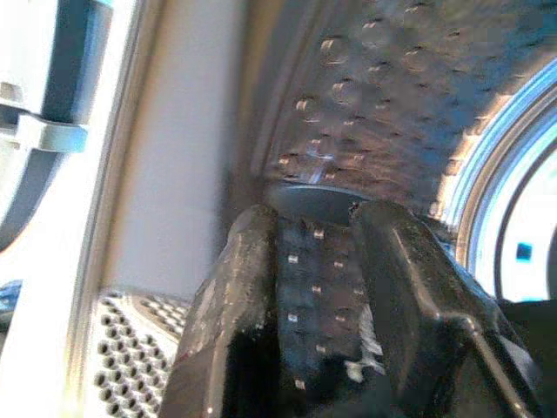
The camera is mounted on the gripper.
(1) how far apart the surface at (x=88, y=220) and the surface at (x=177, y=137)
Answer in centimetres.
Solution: 6.8
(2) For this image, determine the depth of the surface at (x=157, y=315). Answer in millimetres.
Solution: 188
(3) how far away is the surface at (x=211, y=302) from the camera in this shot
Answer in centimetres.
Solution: 6.2
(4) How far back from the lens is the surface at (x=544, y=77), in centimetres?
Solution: 43.9
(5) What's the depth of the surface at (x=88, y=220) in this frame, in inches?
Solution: 7.3
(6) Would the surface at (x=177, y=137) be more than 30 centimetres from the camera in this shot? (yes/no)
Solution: No.
